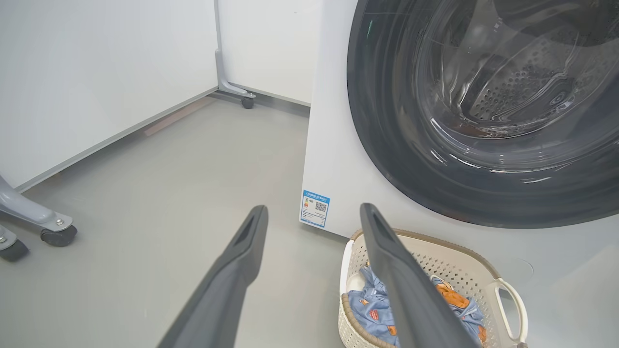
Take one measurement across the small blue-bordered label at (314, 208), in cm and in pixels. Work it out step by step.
True size ≈ 5.9 cm
Opposite edges: (301, 206), (327, 211)
Size in the image = √((327 - 301)² + (211 - 206)²) = 26 px
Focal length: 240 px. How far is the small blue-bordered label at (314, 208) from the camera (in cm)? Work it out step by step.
Depth = focal length × true size / size in the image = 240 × 5.9 / 26 = 54.5 cm
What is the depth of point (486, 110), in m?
0.58
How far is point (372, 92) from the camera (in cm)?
33.2
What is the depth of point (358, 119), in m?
0.36
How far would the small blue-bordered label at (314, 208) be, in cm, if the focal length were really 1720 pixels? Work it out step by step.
Depth = focal length × true size / size in the image = 1720 × 5.9 / 26 = 390.3 cm
